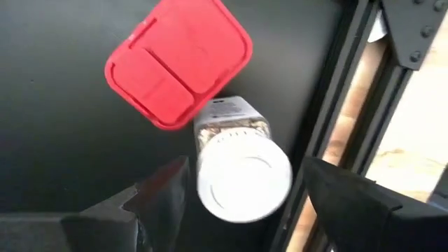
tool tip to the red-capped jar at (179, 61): 6.1 cm
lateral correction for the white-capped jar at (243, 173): 0.3 cm left
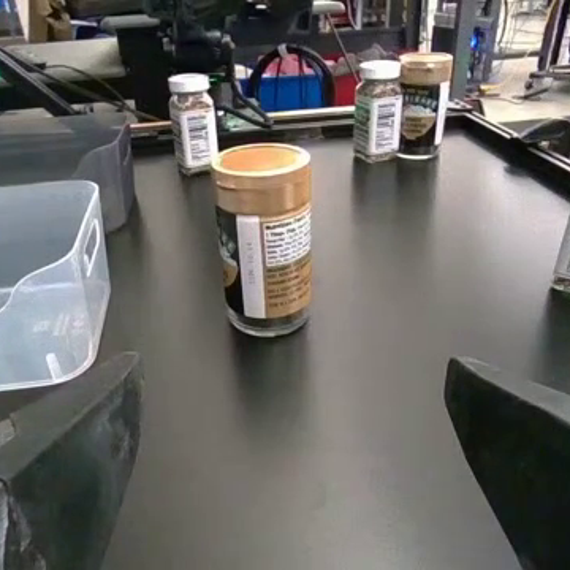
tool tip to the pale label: 20.1 cm
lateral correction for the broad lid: 0.8 cm left
